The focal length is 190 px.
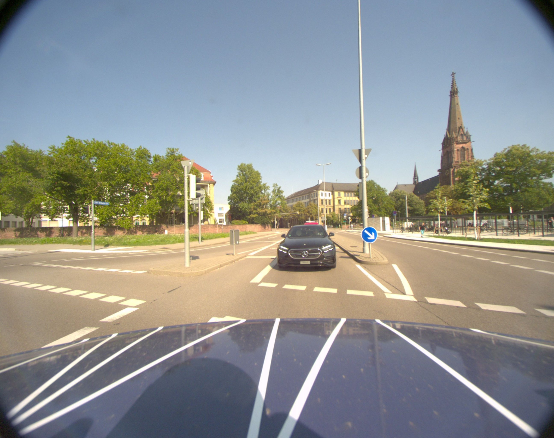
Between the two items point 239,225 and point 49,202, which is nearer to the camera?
point 49,202

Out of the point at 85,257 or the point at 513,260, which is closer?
the point at 513,260

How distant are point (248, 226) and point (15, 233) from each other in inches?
1708

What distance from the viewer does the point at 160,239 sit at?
70.8 ft

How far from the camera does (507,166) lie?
4922 cm

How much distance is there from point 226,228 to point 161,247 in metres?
31.7

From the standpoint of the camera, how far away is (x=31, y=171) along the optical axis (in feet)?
114

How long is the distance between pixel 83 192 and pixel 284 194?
48565mm

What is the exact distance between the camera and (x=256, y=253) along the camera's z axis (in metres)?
11.9

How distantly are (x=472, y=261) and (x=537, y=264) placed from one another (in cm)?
181

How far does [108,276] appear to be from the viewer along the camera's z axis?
6630mm

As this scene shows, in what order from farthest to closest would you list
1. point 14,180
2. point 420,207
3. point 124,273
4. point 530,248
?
point 420,207 > point 14,180 > point 530,248 > point 124,273

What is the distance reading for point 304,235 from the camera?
9.80m

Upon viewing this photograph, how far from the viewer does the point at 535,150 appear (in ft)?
149

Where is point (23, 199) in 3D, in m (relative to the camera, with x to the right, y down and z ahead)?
(-44.08, -3.83, 33.65)

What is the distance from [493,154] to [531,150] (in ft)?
20.0

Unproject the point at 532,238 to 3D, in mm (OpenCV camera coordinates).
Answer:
(23696, 1602, 18127)

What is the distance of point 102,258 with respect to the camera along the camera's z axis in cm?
1147

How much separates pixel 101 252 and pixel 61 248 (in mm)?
4927

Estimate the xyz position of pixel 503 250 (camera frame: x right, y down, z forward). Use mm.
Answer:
(11688, 1525, 10114)

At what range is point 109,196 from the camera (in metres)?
39.2

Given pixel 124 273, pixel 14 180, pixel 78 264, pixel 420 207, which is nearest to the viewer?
pixel 124 273

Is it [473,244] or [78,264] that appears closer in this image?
[78,264]
